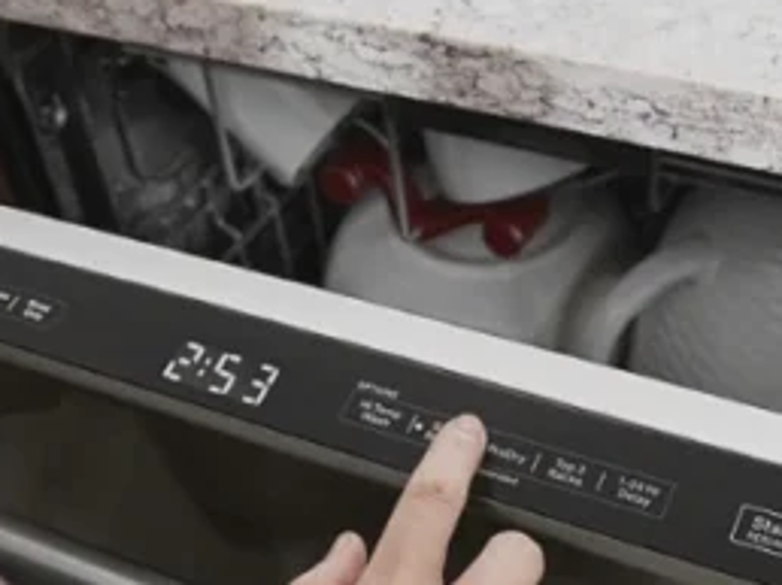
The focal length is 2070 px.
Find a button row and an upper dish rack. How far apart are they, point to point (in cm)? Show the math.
Button row: pixel (516, 456), depth ~ 72.2 cm
Upper dish rack: pixel (307, 216), depth ~ 107.4 cm
Difference across the image ~ 16.2 cm
Depth difference = 107.4 - 72.2 = 35.2 cm
Total distance = sqrt(difference across the image**2 + depth difference**2) = sqrt(16.2**2 + 35.2**2) = 38.7 cm
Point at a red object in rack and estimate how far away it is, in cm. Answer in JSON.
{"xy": [431, 210], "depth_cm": 96.8}
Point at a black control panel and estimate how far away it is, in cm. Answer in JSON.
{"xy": [410, 407], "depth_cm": 73.6}
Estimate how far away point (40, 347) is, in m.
0.767
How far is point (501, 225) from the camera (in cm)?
95.6
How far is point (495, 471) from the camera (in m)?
0.721
